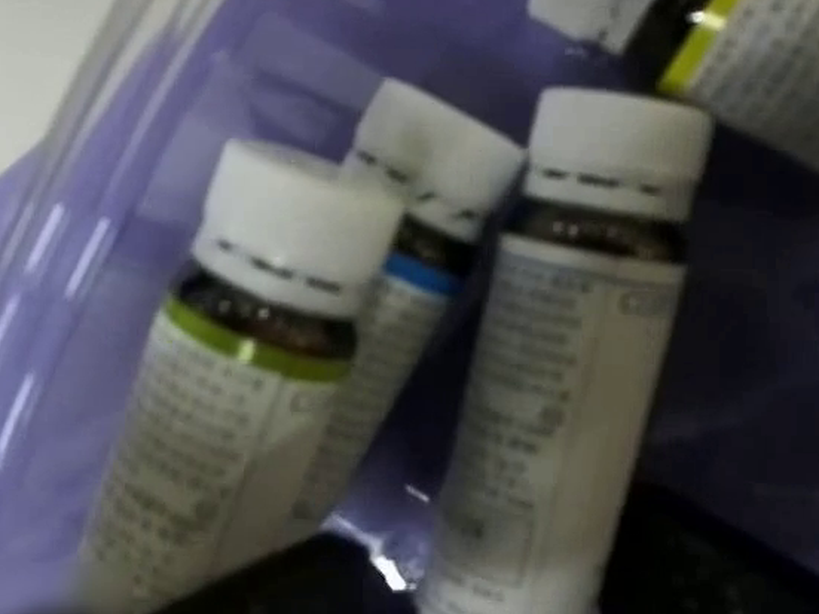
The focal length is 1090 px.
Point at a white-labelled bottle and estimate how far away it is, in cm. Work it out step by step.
Location: (587, 275)
Opposite edges: (475, 361), (649, 405)
Span in the image = sqrt((649 - 475)^2 + (405 - 361)^2) = 179 px
Actual span ≈ 2.2 cm
Depth = focal length * actual span / span in the image = 1090 * 2.2 / 179 = 13.4 cm
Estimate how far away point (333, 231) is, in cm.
11.5
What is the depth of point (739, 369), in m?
0.154
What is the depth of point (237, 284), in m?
0.118
